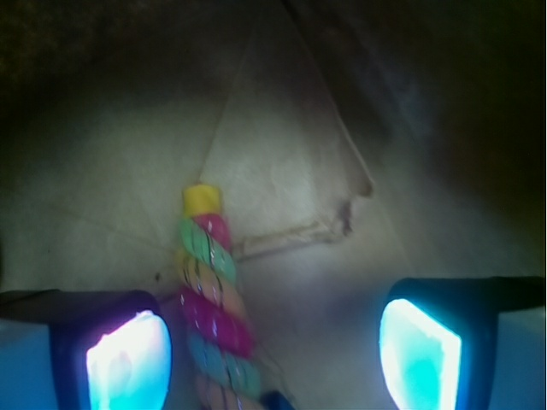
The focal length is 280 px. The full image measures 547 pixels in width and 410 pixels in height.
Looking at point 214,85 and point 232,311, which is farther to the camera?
point 214,85

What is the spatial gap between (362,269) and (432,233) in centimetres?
2.7

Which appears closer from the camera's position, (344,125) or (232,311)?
(232,311)

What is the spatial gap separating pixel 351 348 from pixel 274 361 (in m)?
0.027

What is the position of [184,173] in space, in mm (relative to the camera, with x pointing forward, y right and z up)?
(96, -26, 12)

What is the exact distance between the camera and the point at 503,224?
89 millimetres

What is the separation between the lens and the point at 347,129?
0.095m

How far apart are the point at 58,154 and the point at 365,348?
128 mm

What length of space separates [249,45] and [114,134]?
0.057 meters

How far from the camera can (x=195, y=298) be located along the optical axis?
75 mm

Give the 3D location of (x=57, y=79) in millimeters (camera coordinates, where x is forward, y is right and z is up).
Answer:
(98, -75, 48)

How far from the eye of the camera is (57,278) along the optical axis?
0.310 feet

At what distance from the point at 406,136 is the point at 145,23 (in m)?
0.100

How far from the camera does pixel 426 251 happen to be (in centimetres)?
9.7

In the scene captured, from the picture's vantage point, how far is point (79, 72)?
9.8cm

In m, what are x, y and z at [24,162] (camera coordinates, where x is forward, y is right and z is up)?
(0.096, -0.086, 0.017)

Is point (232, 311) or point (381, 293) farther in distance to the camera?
point (381, 293)

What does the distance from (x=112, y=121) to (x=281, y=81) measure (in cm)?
6.1

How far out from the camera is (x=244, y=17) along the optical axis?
9.8cm

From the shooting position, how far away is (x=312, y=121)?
3.77 inches

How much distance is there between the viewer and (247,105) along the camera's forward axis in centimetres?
9.7
